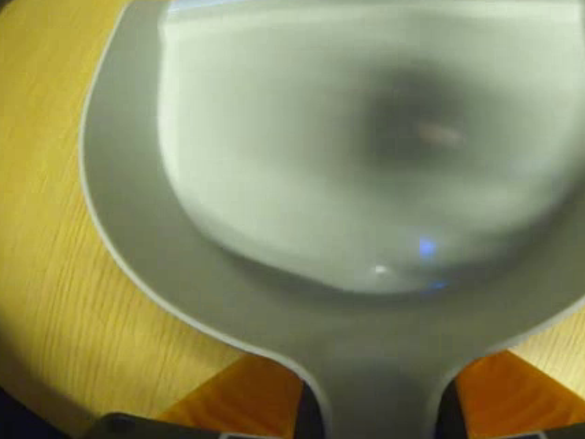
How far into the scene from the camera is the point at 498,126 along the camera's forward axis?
0.150 m

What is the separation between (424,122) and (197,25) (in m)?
0.109

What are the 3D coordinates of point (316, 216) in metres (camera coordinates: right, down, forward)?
(0.009, -0.001, 0.169)

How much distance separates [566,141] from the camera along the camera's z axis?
0.142 metres

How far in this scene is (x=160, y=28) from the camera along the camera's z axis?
17.2cm

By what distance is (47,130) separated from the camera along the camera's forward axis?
193mm

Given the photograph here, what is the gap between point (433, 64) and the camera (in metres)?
0.153

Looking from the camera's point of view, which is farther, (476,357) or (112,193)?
(112,193)

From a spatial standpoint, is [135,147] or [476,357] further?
[135,147]

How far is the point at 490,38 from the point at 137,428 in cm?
18.7

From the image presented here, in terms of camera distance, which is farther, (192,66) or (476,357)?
(192,66)

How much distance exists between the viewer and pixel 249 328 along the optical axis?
0.443ft

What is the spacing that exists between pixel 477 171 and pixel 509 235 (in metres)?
0.030

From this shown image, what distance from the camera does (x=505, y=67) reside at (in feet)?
0.478

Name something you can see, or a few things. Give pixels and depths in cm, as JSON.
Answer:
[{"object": "grey dustpan", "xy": [376, 141], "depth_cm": 16.2}]

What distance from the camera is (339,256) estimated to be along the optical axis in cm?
16.5

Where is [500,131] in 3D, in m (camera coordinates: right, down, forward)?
(0.079, -0.036, 0.150)
